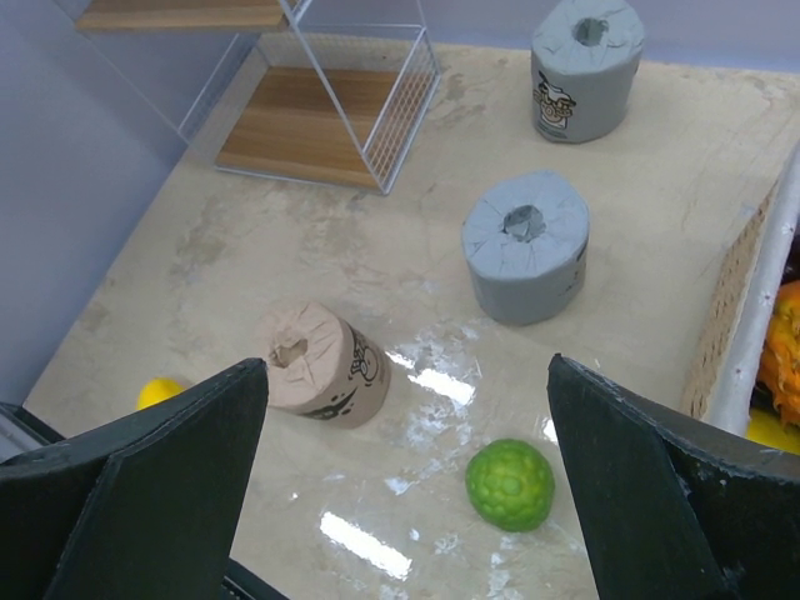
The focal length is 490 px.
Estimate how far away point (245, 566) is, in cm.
49.6
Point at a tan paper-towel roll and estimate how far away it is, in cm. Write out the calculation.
Position in the image: (329, 374)
Edges: (313, 417), (341, 319)
Span in pixels = sqrt((341 - 313)**2 + (417 - 319)**2) = 102 px
Actual span ~ 9.4 cm
Distance from the camera = focal length * actual span / span in pixels = 490 * 9.4 / 102 = 45.2 cm
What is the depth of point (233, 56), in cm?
82.7
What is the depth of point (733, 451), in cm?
7.4
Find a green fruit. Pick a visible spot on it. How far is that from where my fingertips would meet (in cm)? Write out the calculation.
Where the fingertips would meet: at (405, 366), depth ~ 14.9 cm
Green fruit: at (509, 475), depth ~ 39.0 cm
Forward = object depth - fingertip depth = 39.0 - 14.9 = 24.1 cm
Right of the fingertips ~ 8.0 cm
Down from the fingertips ~ 11.6 cm
Distance = sqrt(forward**2 + right**2 + down**2) = sqrt(24.1**2 + 8.0**2 + 11.6**2) = 27.9 cm
